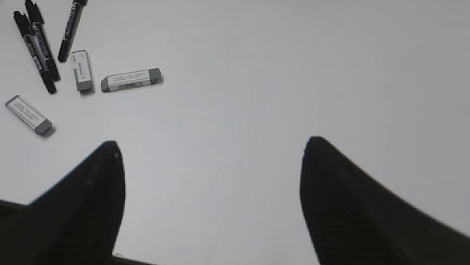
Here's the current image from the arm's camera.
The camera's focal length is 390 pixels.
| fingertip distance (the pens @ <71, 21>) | 39.3 centimetres |
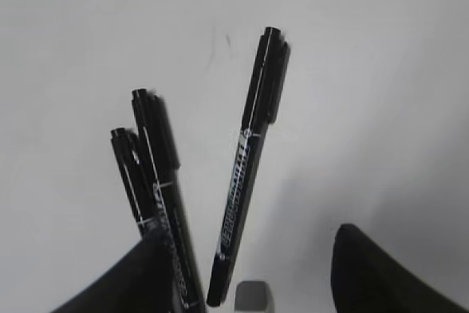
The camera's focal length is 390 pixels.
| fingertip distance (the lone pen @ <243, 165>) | 7.1 centimetres |
